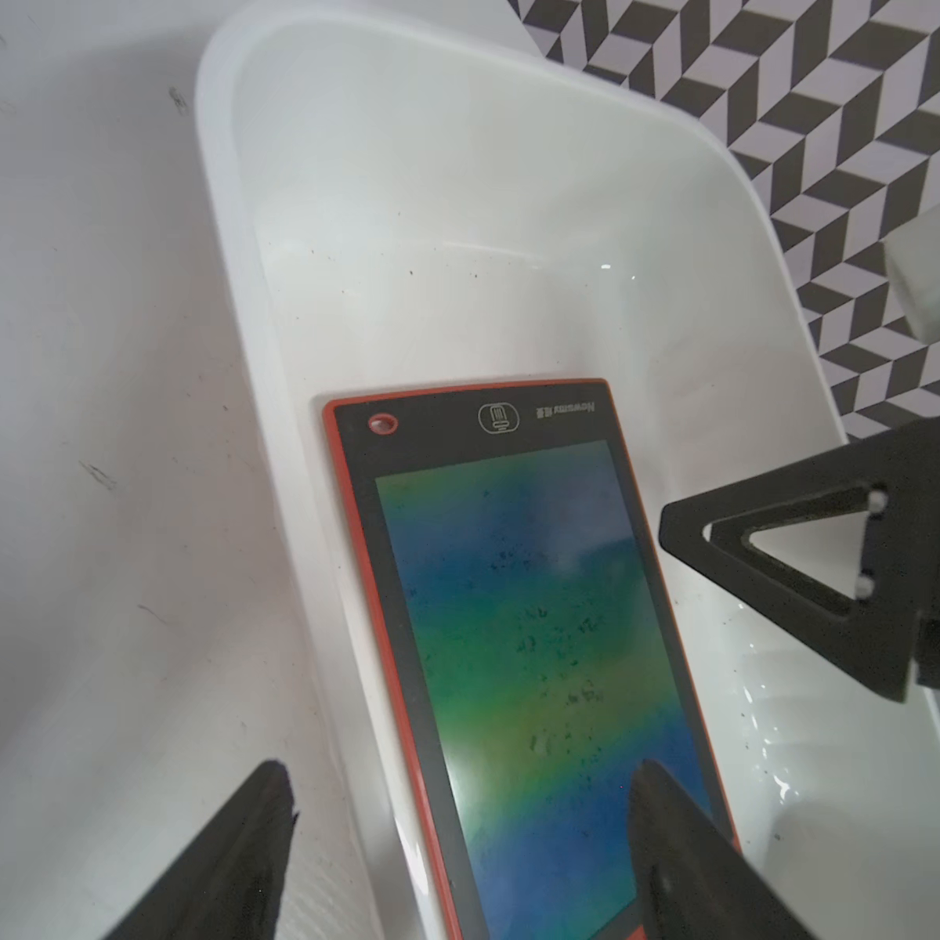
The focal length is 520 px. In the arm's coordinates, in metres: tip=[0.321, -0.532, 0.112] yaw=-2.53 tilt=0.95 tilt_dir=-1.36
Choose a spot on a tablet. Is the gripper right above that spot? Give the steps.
Tablet: pixel (541, 690)
Going straight down, the gripper lands at: (308, 765)
Offset right in the image ≈ 0.078 m
Offset up in the image ≈ 0.021 m
Image right, in the arm's axes = (cos(yaw), sin(yaw)) = (cos(-2.53), sin(-2.53)) = (-0.819, -0.574)
Image up, in the arm's axes = (-sin(yaw), cos(yaw)) = (0.574, -0.819)
Move = offset right × image right + offset up × image up = 0.078 × (-0.819, -0.574) + 0.021 × (0.574, -0.819) = (-0.052, -0.062) m
Target = tip + move = (0.321, -0.532) + (-0.052, -0.062) = (0.269, -0.594) m
Distance to move = √((-0.052)² + (-0.062)²) = 0.081 m
Lined up (within 0.02 m)? 0.081 ≥ 0.02, so no
